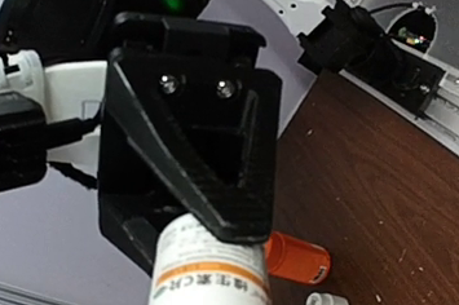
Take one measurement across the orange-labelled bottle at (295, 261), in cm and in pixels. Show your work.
Physical size ≈ 5.3 cm
Edge pixels: (290, 280), (303, 240)
Apparent size = √((303 − 290)² + (280 − 240)²) = 42 px
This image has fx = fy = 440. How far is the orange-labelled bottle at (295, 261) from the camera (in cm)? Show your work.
Depth = focal length × physical size ÷ apparent size = 440 × 5.3 ÷ 42 = 55.5 cm
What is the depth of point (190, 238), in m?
0.12
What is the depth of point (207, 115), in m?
0.16
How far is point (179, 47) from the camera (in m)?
0.16
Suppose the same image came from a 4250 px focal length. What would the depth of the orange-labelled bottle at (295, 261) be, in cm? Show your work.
Depth = focal length × physical size ÷ apparent size = 4250 × 5.3 ÷ 42 = 536.3 cm
